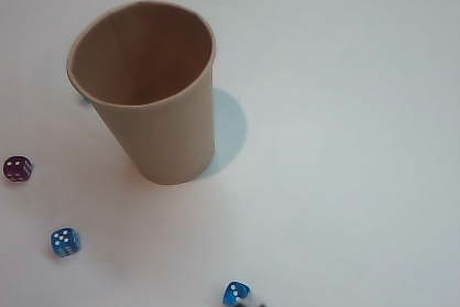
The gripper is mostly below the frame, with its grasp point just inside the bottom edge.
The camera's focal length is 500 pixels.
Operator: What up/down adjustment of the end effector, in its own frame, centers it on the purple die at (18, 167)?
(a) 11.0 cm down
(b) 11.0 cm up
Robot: (a)
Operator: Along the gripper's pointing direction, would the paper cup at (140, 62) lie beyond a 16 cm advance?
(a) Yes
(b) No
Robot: (a)
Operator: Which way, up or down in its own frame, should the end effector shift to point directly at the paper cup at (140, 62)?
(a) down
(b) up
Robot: (a)
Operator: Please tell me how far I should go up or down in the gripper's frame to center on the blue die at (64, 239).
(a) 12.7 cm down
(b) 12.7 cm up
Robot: (a)
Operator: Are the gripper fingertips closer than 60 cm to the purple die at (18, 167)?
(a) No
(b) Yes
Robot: (b)
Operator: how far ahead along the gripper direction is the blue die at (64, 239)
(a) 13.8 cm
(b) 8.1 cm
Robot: (a)
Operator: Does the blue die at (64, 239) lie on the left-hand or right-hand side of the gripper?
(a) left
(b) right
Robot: (a)
